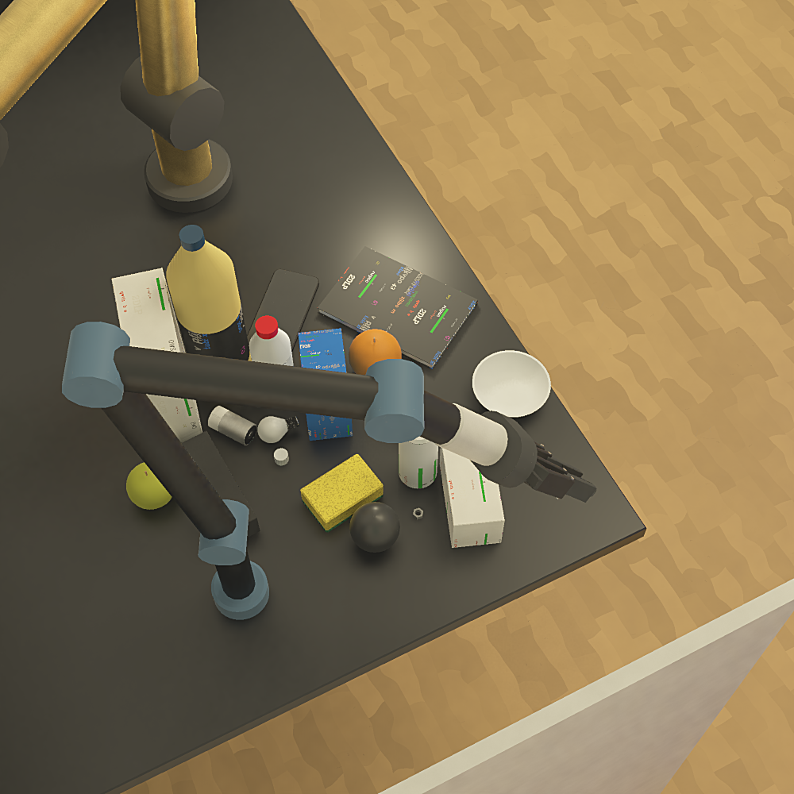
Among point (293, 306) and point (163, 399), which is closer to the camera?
point (163, 399)

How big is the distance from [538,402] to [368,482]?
27.5 centimetres

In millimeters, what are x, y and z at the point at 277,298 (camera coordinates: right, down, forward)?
(-180, -148, 1851)

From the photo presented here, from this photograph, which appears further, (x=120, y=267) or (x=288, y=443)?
(x=120, y=267)

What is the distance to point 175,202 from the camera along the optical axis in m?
1.93

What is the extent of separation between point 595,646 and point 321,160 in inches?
42.86

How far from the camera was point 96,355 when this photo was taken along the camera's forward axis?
3.651ft

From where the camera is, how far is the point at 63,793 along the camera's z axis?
4.859ft

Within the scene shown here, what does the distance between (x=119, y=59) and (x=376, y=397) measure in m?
1.24

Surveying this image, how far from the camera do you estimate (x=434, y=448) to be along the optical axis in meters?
1.61

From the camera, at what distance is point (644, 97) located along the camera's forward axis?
317.3cm

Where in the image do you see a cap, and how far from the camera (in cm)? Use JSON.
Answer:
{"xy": [281, 456], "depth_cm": 170.3}

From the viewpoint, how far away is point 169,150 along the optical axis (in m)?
1.87

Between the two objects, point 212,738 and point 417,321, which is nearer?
point 212,738

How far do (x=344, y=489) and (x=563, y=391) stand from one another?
3.775ft

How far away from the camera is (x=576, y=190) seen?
3.01 metres

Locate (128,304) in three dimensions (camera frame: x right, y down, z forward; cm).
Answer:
(-35.0, -12.1, 160.2)

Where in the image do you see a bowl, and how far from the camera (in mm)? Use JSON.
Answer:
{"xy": [511, 383], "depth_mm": 1776}

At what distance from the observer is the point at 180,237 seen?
5.015ft
